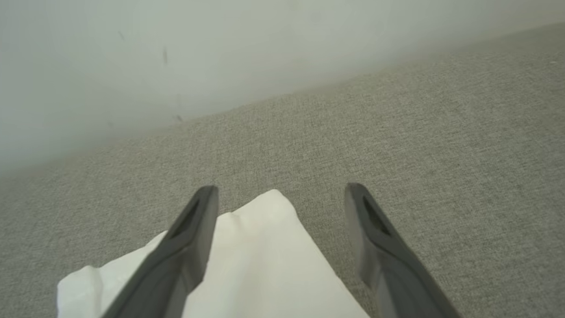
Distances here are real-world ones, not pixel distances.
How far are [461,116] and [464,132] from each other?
15 millimetres

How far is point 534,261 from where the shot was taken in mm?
123

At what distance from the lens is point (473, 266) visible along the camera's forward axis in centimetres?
12.4

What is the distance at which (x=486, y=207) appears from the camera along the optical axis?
14.2cm

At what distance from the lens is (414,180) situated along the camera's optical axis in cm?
15.5

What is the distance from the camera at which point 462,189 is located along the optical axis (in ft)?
0.489

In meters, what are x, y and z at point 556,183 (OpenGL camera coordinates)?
(0.133, -0.012, -0.147)

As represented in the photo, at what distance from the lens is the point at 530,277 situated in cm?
11.9

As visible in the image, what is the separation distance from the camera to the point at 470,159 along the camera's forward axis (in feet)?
0.530

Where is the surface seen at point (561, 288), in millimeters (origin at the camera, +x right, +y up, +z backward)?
(106, -49, -115)

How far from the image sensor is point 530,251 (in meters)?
0.126

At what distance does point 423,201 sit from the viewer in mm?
147

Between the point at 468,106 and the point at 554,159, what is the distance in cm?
5.4

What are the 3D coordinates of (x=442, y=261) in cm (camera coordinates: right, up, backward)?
(6.5, -4.2, -12.7)

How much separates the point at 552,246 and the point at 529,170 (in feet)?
0.143

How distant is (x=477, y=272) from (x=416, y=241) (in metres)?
0.025

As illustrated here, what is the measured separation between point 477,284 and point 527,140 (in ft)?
0.318

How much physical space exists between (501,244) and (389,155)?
0.065m
